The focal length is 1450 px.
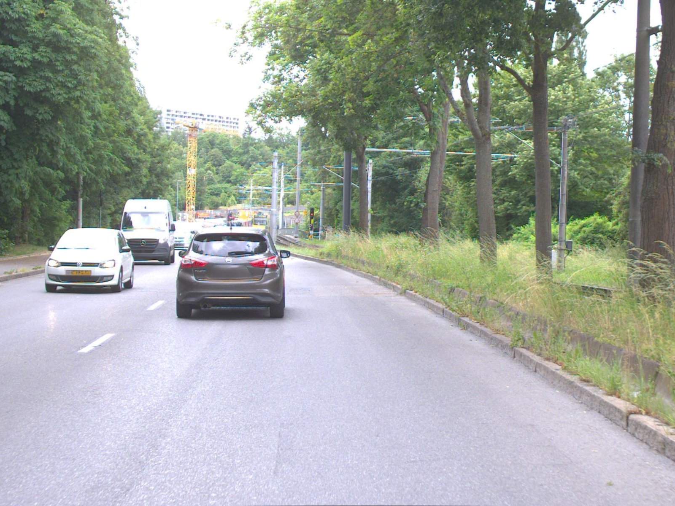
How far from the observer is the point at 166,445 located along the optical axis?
10053 millimetres

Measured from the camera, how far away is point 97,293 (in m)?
30.8

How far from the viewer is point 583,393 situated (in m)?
12.9

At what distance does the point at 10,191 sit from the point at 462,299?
31.4 m

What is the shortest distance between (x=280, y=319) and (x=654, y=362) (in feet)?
37.6

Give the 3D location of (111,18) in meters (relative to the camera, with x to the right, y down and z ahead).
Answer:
(-9.82, -10.13, 62.88)

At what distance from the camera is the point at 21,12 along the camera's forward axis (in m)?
49.1

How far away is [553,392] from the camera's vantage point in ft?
43.4

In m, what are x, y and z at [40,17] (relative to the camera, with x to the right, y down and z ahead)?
(-10.23, -8.05, 49.92)

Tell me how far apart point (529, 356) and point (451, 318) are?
759 cm

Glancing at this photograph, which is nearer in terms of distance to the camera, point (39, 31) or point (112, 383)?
point (112, 383)

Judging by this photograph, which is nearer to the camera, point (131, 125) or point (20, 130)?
point (20, 130)

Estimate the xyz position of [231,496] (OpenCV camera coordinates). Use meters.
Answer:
(-0.60, 1.37, 8.22)

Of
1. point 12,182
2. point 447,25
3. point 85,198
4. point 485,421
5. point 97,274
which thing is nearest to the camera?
point 485,421

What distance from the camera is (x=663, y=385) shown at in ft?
38.6

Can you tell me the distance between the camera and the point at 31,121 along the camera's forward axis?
51228 mm

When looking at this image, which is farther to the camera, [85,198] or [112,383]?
[85,198]

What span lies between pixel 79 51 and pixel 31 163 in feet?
14.0

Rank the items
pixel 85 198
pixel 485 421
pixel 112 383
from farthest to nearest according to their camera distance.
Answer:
1. pixel 85 198
2. pixel 112 383
3. pixel 485 421

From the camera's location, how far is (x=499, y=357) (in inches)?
661

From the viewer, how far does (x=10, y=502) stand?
7.99m

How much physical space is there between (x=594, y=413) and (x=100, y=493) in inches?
197

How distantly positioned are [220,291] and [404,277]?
47.2ft
